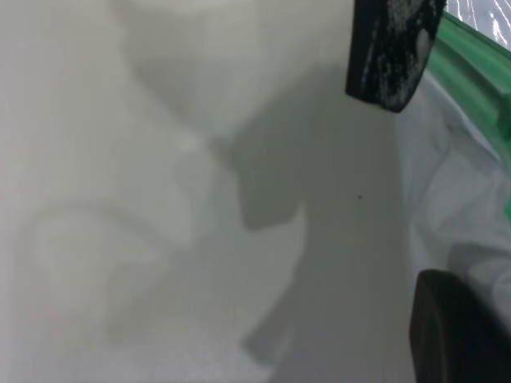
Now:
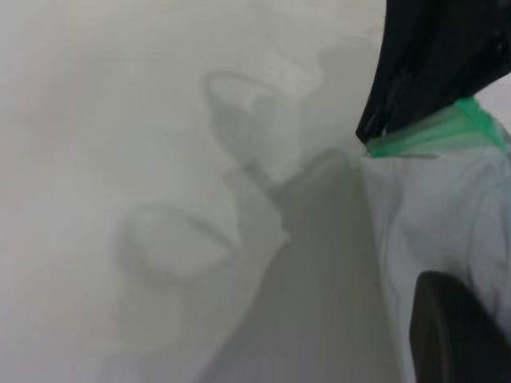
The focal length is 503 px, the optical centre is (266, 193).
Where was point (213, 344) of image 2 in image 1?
[142, 316]
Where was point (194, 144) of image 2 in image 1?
[86, 35]
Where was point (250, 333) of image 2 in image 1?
[189, 291]
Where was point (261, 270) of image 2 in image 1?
[198, 202]
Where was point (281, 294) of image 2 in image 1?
[227, 230]
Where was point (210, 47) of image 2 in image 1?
out of view
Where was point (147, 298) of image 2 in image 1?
[45, 271]
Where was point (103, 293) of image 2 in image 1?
out of view
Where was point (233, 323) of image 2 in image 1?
[166, 282]
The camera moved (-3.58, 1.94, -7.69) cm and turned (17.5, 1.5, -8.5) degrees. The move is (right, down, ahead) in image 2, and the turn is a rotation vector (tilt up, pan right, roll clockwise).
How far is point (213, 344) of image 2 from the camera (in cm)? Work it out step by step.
Same point in image 1: (142, 316)
Lens distortion: small
Corrected for the turn = (142, 316) rotated by (-17.5, -1.5, 8.5) degrees = (79, 474)
Shift in x = 79 - 213 = -134 px
Pixels from centre = 79 - 266 = -187 px
Depth = (focal length * move right - pixels from centre * move ahead) / shift = (503 * (-3.58) - (-187) * (-7.69)) / (-134) = (-1800.74 - 1438.03) / (-134) = -3238.77 / (-134) = 24.2 cm
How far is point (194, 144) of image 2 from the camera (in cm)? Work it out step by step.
Same point in image 1: (86, 35)
Lens distortion: small
Corrected for the turn = (86, 35) rotated by (-17.5, -1.5, 8.5) degrees = (94, 168)
Shift in x = 94 - 194 = -100 px
Pixels from centre = 94 - 266 = -172 px
Depth = (focal length * move right - pixels from centre * move ahead) / shift = (503 * (-3.58) - (-172) * (-7.69)) / (-100) = (-1800.74 - 1322.68) / (-100) = -3123.42 / (-100) = 31.2 cm
